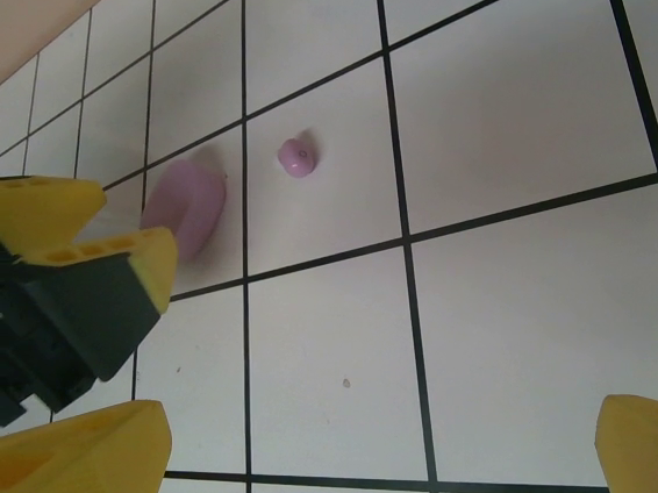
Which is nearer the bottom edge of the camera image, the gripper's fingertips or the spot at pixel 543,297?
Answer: The gripper's fingertips.
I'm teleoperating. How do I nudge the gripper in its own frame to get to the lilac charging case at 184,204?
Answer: Left 4.7in; down 1.1in; forward 7.9in.
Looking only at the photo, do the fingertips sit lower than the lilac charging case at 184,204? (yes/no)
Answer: Yes.
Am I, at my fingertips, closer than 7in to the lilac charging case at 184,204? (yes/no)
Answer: No.
